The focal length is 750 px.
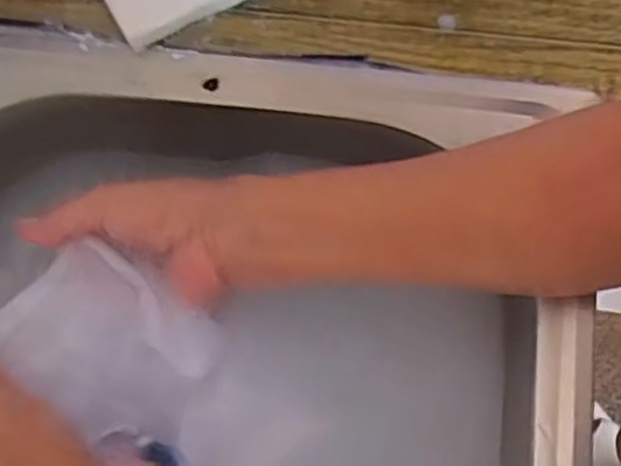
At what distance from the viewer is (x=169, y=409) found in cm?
39.6

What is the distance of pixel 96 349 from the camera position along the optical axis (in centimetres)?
38.9

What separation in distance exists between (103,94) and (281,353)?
172mm

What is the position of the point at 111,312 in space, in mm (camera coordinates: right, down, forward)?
(-103, 41, 395)

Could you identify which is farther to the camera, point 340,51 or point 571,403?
point 340,51

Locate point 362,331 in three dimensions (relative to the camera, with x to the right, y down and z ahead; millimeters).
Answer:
(29, 55, 418)

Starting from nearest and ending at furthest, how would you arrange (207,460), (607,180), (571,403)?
(607,180) → (571,403) → (207,460)

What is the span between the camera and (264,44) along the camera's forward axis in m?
0.420

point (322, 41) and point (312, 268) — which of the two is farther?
point (322, 41)

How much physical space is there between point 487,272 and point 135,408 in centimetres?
19.3

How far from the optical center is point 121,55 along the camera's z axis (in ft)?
1.376

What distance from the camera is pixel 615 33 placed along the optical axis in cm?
40.9

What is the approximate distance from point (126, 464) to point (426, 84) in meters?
0.252

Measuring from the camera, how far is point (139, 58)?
0.418 m

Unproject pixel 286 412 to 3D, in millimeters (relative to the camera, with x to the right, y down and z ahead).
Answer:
(-13, 99, 409)

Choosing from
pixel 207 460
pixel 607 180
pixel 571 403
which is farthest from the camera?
pixel 207 460

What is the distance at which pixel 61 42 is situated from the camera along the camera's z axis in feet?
1.390

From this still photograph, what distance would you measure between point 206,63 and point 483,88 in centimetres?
15.1

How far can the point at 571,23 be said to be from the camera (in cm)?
41.3

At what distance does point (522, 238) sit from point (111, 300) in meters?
0.212

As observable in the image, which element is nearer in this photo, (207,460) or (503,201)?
(503,201)

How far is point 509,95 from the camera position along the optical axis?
15.52 inches

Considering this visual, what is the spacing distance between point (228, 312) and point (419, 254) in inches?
4.75
